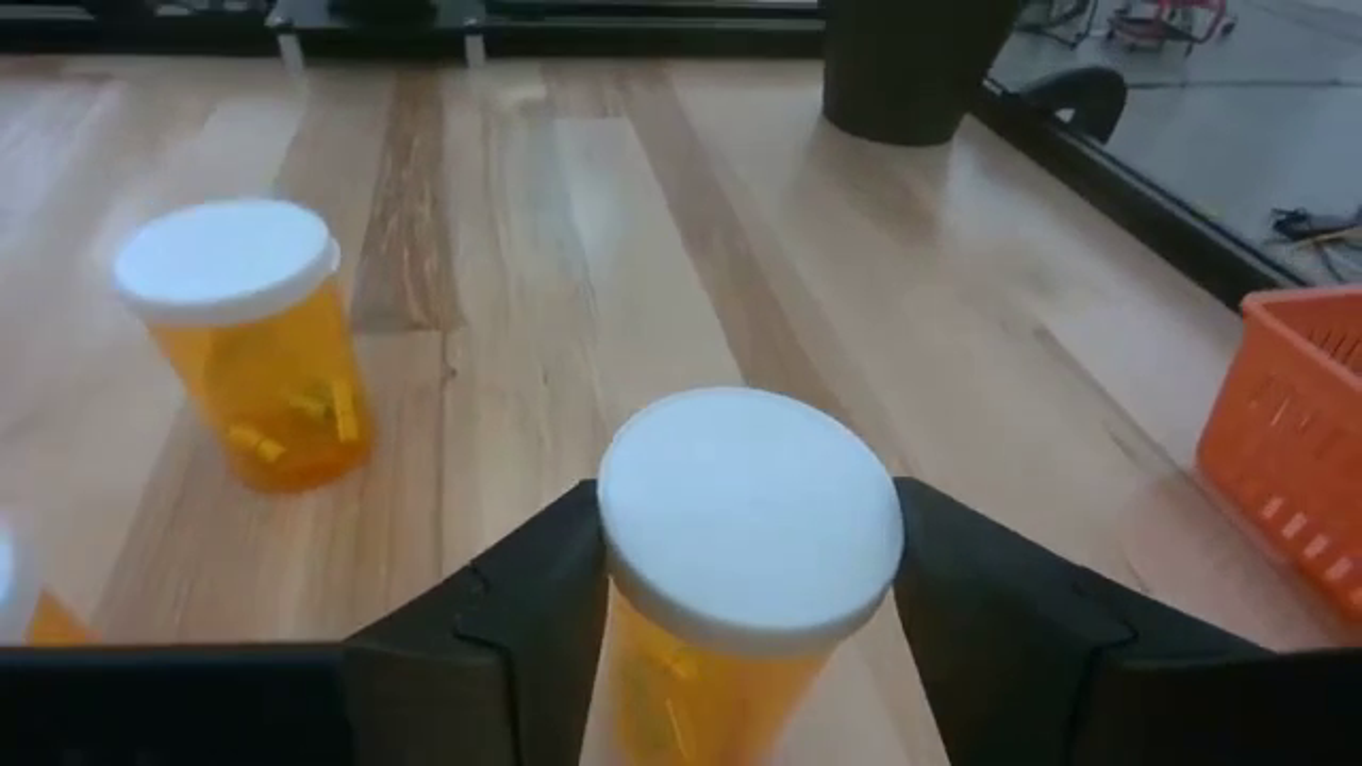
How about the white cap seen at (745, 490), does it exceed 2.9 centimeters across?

Yes

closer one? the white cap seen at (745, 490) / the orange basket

The white cap

